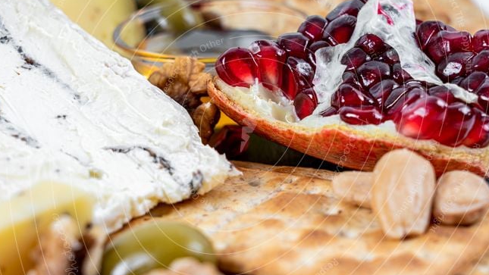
(1) distance camera the pomegranate seed at pixel (421, 118)
Report lengths in m. Round it. Tell me briefly.
Solution: It's roughly 0.23 metres from the lens.
(2) Estimate the physical length of the almond at pixel (402, 193) from the picture. Report lengths in m. Round it. Tell me briefly.
Solution: It measures roughly 0.02 metres.
(3) How far back from the lens is the walnut half at pixel (189, 92)? Report lengths in m. Round it. Tell me briefly.
Solution: That's 0.27 metres.
